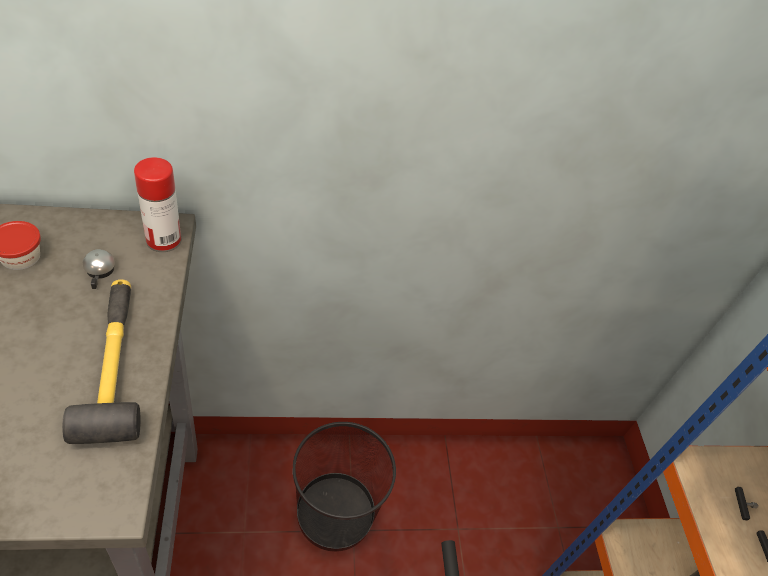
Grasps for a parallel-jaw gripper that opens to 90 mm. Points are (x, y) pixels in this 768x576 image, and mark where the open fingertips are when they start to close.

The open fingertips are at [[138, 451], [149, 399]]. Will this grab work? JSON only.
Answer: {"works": false, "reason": "slips"}

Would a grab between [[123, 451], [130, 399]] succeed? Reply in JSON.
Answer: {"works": true}

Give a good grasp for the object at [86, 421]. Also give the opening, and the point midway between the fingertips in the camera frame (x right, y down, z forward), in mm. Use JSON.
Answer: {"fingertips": [[92, 454], [107, 400]], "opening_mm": 89, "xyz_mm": [-419, 205, 1005]}

